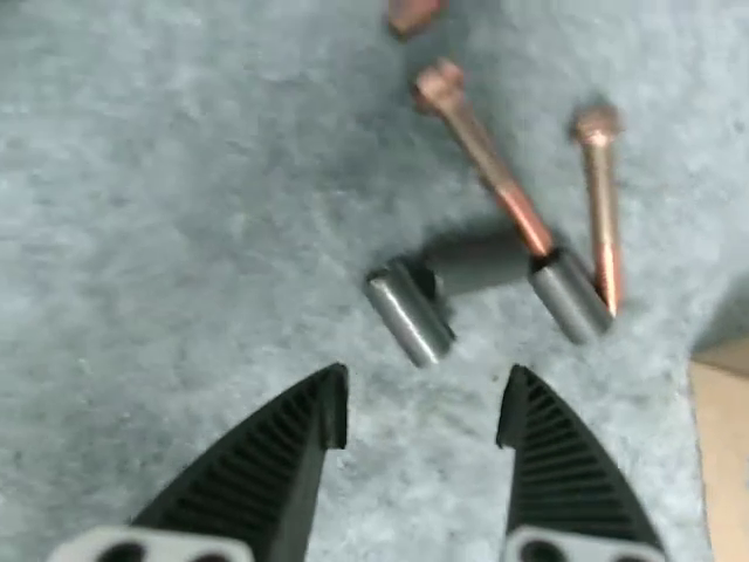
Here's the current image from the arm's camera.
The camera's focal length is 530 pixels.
### I need the width of the smooth grey metal sleeve at x=412, y=319. Give it in centimeters. Return JSON.
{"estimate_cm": 1.6}

### distance from the smooth grey metal sleeve at x=412, y=319 to the copper-coloured bolt at x=597, y=128? Give it in centimeters. Return JSON.
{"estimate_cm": 9.4}

### Compute the real length of the smooth grey metal sleeve at x=412, y=319. Give it in centimeters. Return JSON.
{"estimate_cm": 3.6}

